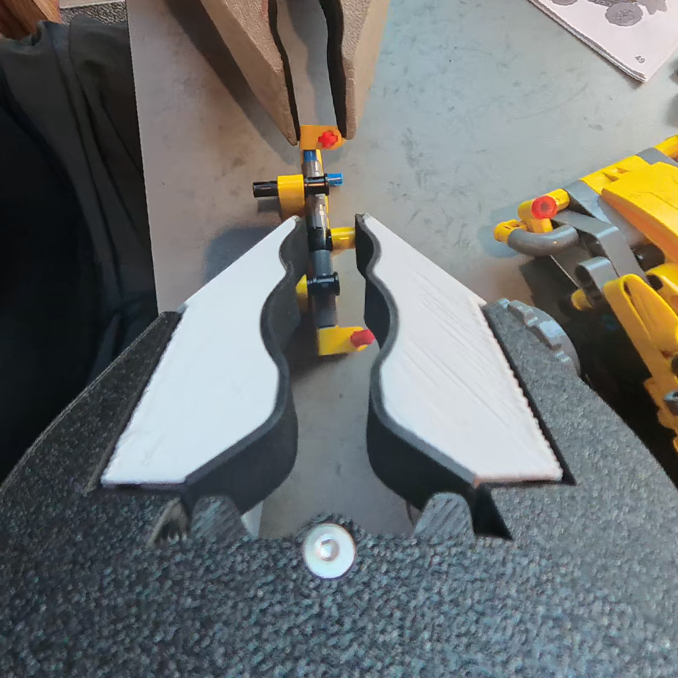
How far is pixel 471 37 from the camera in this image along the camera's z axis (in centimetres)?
17.9

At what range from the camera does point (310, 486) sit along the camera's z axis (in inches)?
6.49

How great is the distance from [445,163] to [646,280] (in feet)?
0.275

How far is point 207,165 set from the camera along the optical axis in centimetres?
16.9

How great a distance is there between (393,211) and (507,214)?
46 millimetres

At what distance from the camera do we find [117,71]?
262 millimetres

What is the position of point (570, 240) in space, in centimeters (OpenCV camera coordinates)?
(7.5, -3.3, 14.2)

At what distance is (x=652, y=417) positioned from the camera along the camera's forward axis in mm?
146

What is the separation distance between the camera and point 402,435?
0.073 m

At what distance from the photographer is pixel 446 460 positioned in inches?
2.75

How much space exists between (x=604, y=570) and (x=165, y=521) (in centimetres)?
5.5

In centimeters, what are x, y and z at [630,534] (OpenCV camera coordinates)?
(3.8, 2.4, 6.3)

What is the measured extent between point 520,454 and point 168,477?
5.2 centimetres

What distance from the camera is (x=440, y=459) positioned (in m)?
0.070

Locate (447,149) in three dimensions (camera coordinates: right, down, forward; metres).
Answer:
(0.045, -0.080, 0.176)

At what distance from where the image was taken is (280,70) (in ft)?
0.398
